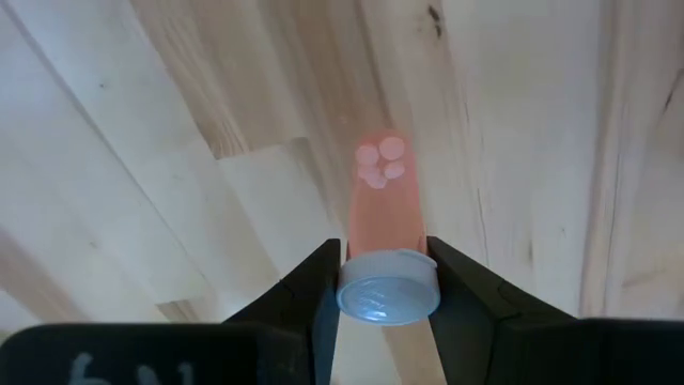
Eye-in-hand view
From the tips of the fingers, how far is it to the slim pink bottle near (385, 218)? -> roughly 19 mm
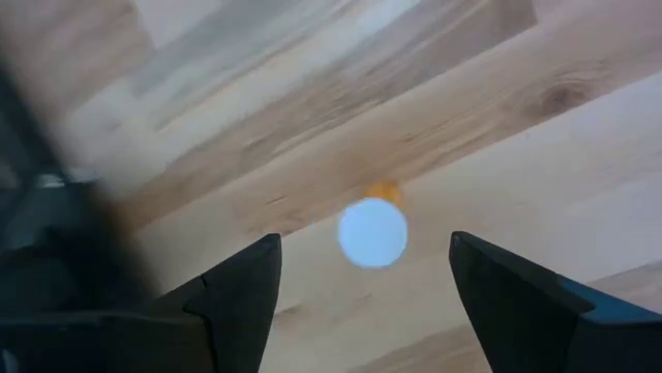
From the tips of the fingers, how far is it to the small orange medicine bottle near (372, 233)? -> roughly 19 mm
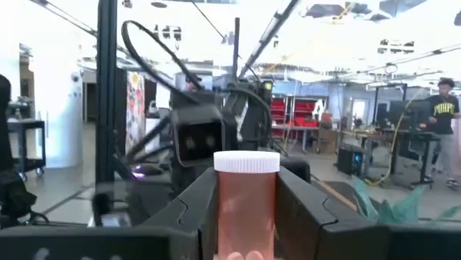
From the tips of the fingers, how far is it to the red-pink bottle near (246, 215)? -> roughly 20 mm
